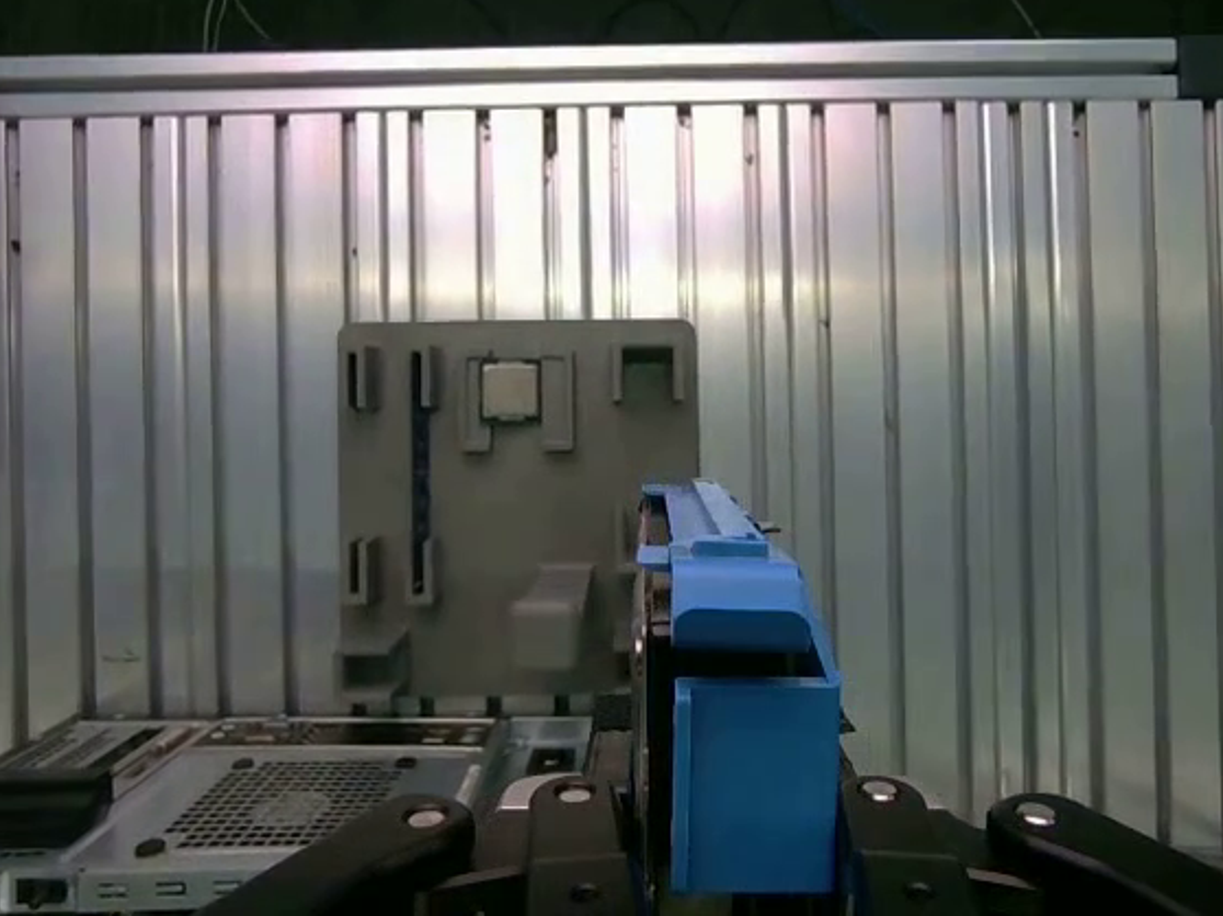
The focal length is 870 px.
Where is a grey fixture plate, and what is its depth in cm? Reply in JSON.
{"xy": [518, 502], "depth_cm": 50.5}
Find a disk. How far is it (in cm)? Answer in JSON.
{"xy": [726, 743], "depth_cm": 10.7}
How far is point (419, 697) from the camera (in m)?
0.509
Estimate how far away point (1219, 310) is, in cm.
52.2
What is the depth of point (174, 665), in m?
0.509
